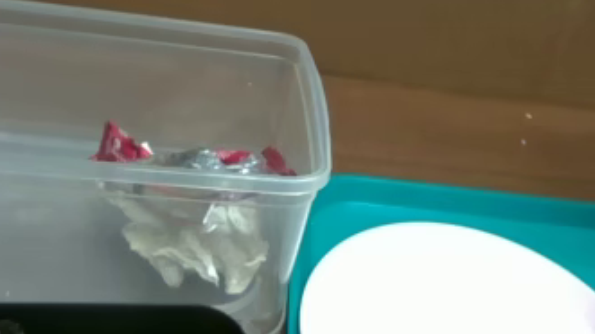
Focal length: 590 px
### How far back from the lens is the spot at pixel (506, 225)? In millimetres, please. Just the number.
428

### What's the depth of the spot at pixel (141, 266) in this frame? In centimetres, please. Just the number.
32.4

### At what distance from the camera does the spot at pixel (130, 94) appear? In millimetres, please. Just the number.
413

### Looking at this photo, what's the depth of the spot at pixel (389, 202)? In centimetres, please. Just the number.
42.7

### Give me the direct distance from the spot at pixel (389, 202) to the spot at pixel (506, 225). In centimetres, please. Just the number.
8.9

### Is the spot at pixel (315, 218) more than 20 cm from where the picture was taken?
yes

